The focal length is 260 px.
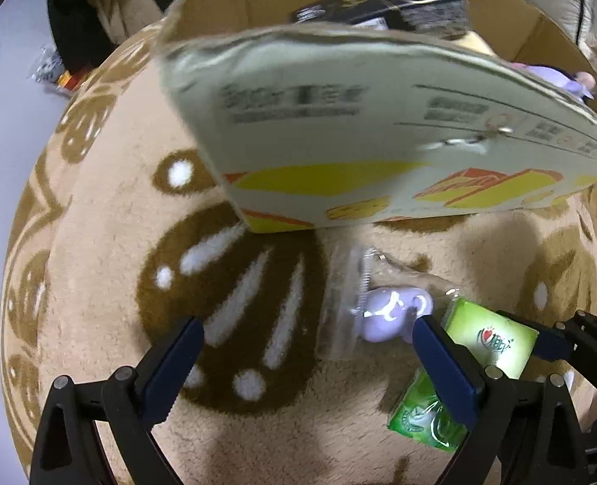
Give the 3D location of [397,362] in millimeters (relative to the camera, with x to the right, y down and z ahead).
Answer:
(52, 63, 120)

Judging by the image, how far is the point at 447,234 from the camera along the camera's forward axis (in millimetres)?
137

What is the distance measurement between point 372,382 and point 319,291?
57 millimetres

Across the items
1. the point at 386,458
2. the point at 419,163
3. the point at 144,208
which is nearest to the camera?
the point at 419,163

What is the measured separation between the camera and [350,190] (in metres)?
0.088

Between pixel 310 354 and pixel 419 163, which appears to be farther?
pixel 310 354

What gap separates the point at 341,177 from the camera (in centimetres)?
7.7

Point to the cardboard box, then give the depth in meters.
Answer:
[397, 137], 0.057 meters

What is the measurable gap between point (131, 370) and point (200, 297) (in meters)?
0.064

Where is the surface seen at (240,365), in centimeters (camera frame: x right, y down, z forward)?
(-3.0, 6.3, 12.1)

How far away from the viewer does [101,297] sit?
128 millimetres

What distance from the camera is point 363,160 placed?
0.221ft

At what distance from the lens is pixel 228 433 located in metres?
0.110

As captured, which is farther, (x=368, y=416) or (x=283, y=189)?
(x=368, y=416)

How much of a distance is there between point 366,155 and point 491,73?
0.130ft

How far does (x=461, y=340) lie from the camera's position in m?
0.093

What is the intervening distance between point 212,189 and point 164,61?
11.2 cm

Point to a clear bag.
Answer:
(388, 315)

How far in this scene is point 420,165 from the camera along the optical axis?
7.1 cm
